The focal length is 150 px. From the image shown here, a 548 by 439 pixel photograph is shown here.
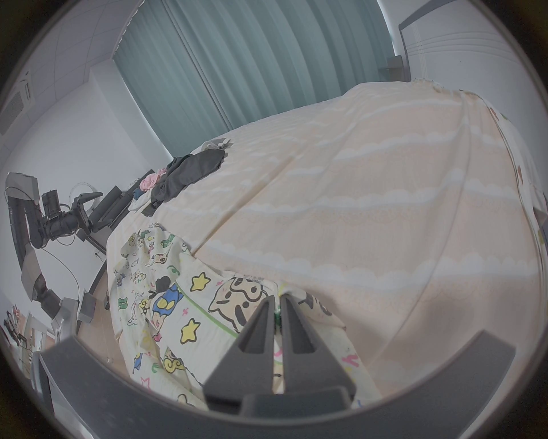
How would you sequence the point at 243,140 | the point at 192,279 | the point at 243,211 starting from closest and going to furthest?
1. the point at 192,279
2. the point at 243,211
3. the point at 243,140

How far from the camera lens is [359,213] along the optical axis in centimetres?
12.9

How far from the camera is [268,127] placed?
27.88 inches

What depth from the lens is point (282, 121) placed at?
695 millimetres

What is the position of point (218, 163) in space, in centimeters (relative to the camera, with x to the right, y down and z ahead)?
(-20.7, -21.1, 51.7)

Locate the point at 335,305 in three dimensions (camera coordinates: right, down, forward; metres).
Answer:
(0.048, 0.065, 0.098)

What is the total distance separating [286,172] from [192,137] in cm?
226.8

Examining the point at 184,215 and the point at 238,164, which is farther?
the point at 238,164

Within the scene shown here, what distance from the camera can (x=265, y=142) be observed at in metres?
0.504

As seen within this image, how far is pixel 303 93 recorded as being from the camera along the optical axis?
1037mm

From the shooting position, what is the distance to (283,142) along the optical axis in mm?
400

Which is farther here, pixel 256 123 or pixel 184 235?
pixel 256 123

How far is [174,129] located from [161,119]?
299 mm

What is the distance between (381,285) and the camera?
8.9 centimetres

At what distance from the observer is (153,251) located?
26.2 cm

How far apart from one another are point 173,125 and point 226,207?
245.4 centimetres

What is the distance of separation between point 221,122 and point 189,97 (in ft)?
1.829

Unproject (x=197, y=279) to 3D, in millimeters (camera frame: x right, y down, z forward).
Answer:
(-74, 58, 129)

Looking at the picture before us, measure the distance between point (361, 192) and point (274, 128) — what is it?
650 mm

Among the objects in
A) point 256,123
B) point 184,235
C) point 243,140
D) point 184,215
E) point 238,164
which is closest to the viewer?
point 184,235

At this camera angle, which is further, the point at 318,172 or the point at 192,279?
the point at 318,172

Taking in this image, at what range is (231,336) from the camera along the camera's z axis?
0.260 ft

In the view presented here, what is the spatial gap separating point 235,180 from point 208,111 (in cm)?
174.7
